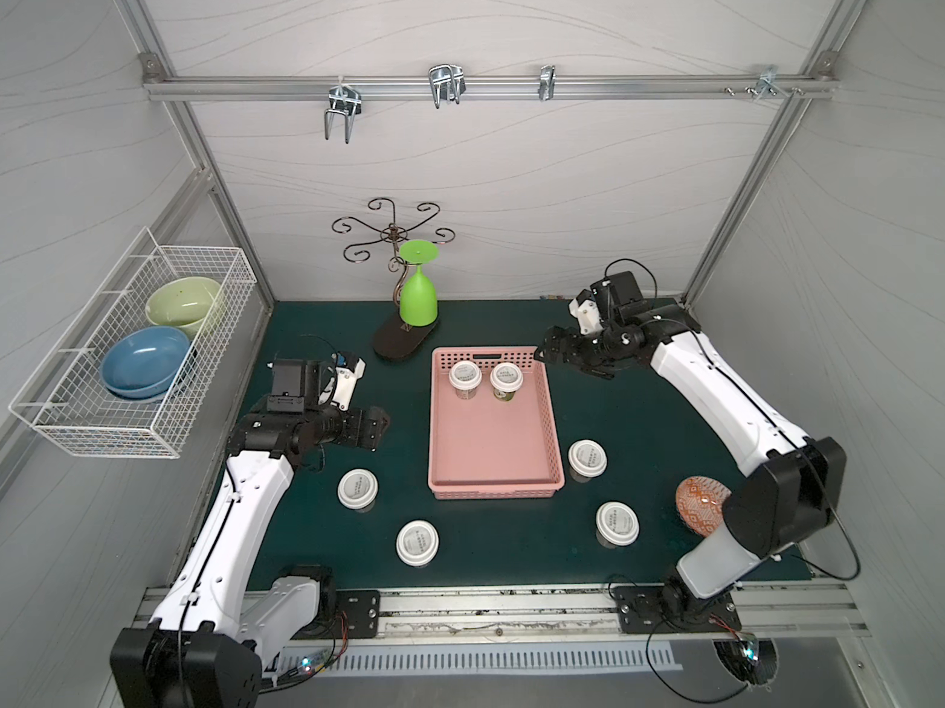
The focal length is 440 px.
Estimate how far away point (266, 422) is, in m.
0.537
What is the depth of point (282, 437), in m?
0.523
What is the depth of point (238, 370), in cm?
111.6
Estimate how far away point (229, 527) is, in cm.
44.6
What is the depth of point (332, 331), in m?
1.162
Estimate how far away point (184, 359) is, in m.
0.613
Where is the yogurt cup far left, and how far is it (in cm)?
(466, 375), 99.2 cm
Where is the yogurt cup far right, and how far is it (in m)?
(506, 377), 0.997 m
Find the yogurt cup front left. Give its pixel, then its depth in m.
(417, 543), 0.765 m
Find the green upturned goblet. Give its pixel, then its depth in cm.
(416, 311), 93.2 cm
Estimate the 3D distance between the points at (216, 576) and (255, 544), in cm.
5.3
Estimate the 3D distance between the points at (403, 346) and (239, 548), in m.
0.712
